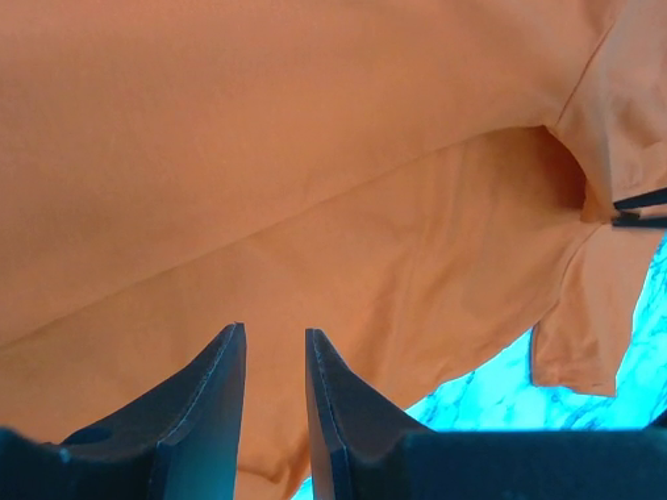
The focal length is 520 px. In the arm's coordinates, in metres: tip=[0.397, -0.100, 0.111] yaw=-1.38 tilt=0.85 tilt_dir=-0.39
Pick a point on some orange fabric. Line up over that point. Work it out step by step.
Orange fabric: pixel (134, 153)
Spot straight below the gripper: (169, 283)
Offset right in the image ≈ -0.013 m
Offset up in the image ≈ 0.055 m
Image right, in the arm's axes = (cos(yaw), sin(yaw)) = (cos(-1.38), sin(-1.38)) = (0.190, -0.982)
Image up, in the arm's axes = (-sin(yaw), cos(yaw)) = (0.982, 0.190)
Move = offset right · image right + offset up · image up = -0.013 · (0.190, -0.982) + 0.055 · (0.982, 0.190) = (0.052, 0.023) m
Target = tip + move = (0.397, -0.100) + (0.052, 0.023) = (0.449, -0.077) m
Length of the move = √(0.052² + 0.023²) = 0.057 m
Lined up before moving (within 0.02 m)? 0.057 ≥ 0.02, so no
